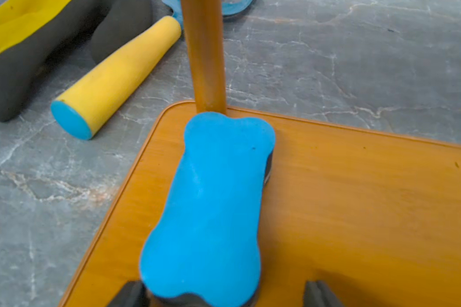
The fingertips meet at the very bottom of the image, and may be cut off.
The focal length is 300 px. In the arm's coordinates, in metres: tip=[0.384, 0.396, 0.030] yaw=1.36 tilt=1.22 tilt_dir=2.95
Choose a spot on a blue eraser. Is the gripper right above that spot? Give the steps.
Blue eraser: at (200, 255)
Going straight down, the gripper lands at: (223, 300)
Gap right in the image: about -0.005 m
Gap up in the image: about 0.006 m
Image right, in the arm's axes = (cos(yaw), sin(yaw)) = (cos(1.36), sin(1.36)) = (0.209, 0.978)
Image up, in the arm's axes = (-sin(yaw), cos(yaw)) = (-0.978, 0.209)
Move = gap right * image right + gap up * image up = -0.005 * (0.209, 0.978) + 0.006 * (-0.978, 0.209) = (-0.007, -0.004) m
Goal = tip + move = (0.384, 0.396) + (-0.007, -0.004) = (0.377, 0.392) m
Distance to move = sqrt((-0.007)^2 + (-0.004)^2) = 0.008 m
Lined up (within 0.02 m)? 0.008 < 0.02, so yes
